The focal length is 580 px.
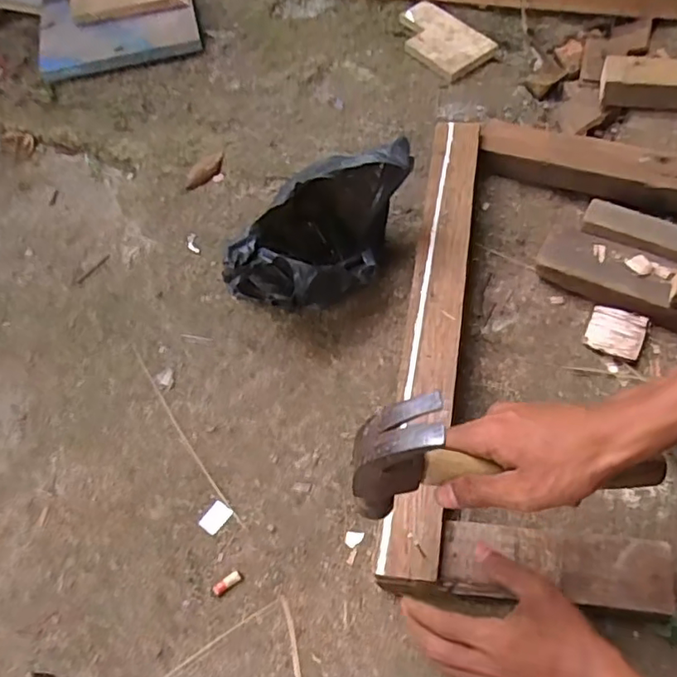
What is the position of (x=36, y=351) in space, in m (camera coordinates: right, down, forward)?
(-0.355, 0.019, 0.735)

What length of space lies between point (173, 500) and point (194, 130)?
538 mm

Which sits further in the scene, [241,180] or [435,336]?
[241,180]

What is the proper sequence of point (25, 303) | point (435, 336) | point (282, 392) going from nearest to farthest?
point (435, 336) < point (282, 392) < point (25, 303)

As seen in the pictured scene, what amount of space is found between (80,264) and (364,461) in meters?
0.599

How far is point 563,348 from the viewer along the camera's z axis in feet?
2.078

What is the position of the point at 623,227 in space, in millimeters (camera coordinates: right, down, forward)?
(324, -125, 637)

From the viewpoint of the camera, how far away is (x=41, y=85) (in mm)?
968

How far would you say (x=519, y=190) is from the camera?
2.488 ft

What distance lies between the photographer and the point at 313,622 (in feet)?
1.738

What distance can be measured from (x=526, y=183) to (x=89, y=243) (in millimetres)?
586

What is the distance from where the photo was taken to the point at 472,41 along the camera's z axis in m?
0.889

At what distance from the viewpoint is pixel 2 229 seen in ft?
2.791

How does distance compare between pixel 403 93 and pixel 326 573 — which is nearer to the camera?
pixel 326 573

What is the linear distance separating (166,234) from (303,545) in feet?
1.452

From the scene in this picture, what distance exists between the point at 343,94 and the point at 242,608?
71.4 cm

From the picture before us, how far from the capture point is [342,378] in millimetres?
654

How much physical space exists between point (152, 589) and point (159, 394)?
210 mm

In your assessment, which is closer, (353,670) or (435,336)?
(353,670)

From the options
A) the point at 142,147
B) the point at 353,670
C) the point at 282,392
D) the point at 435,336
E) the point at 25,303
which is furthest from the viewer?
the point at 142,147

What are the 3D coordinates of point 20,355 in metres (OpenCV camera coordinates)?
(-0.372, 0.023, 0.733)

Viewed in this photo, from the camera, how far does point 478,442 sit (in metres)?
0.363

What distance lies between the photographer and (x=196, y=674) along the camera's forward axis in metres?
0.520
